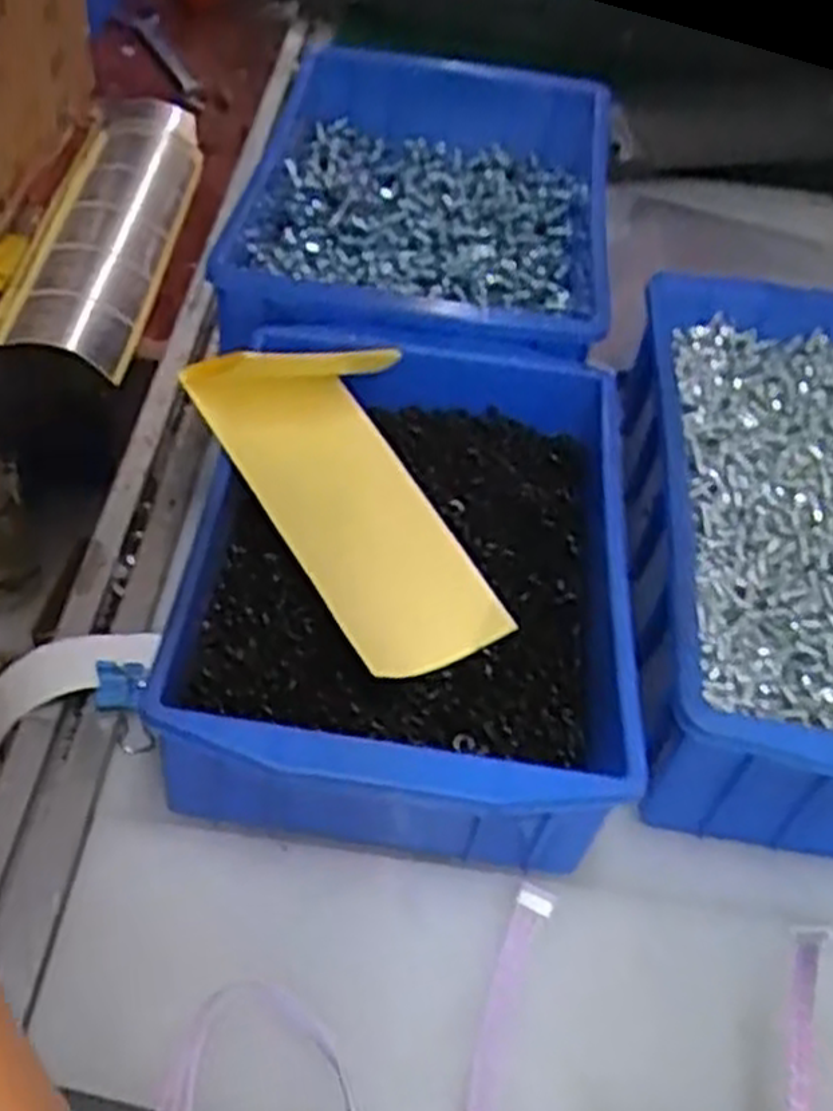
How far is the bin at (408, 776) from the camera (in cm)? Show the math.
Edges: (405, 346), (408, 853)
True span ≈ 21.4 cm
Apparent span = sqrt((408 - 405)^2 + (853 - 346)^2) = 507 px
Focal length ≈ 1060 px
Distance = focal length * true span / apparent span = 1060 * 21.4 / 507 = 44.7 cm
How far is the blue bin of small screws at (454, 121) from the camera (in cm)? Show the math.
Edges: (207, 269), (609, 269)
True span ≈ 22.8 cm
Apparent span = 609 - 207 = 402 px
Distance = focal length * true span / apparent span = 1060 * 22.8 / 402 = 60.1 cm
